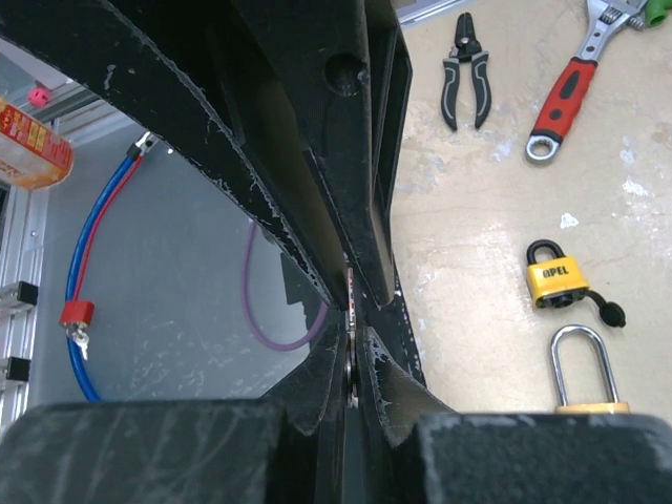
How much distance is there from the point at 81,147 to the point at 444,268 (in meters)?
0.622

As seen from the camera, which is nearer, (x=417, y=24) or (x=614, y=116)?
(x=614, y=116)

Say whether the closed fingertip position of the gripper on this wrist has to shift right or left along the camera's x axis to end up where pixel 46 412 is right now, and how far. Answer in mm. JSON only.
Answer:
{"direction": "left", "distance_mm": 27}

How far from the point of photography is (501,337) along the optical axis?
0.426 meters

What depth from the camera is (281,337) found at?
0.501 m

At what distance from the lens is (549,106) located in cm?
48.0

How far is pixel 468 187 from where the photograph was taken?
0.496 metres

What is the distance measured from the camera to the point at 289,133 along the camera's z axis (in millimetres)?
114

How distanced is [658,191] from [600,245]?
7.8cm

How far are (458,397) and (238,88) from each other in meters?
0.390

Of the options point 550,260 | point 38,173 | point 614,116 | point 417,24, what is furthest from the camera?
point 38,173

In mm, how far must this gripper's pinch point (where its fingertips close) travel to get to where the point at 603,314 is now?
336

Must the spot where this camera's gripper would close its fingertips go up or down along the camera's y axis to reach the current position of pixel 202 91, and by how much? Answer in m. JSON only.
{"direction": "up", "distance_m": 0.060}

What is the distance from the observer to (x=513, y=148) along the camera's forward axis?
1.619 feet

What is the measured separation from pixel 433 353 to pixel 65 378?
0.463m

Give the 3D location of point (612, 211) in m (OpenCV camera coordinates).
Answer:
(0.271, -0.040, 0.431)

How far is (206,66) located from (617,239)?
0.443 meters

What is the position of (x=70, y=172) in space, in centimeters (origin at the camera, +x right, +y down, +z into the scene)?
(-41.6, -12.5, 73.5)

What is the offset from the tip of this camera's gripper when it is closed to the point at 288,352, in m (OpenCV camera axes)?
(-0.056, 0.079, 0.344)

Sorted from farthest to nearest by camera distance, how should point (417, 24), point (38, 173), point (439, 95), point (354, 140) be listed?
point (38, 173)
point (417, 24)
point (439, 95)
point (354, 140)

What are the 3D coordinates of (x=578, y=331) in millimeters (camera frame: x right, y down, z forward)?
(221, 72, 403)

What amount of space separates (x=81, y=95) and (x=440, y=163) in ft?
2.412

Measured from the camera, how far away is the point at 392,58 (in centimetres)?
13.1

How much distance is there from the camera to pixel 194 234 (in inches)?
23.64

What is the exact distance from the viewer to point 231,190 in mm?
114

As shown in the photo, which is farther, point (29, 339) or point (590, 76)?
point (29, 339)

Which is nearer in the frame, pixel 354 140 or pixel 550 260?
pixel 354 140
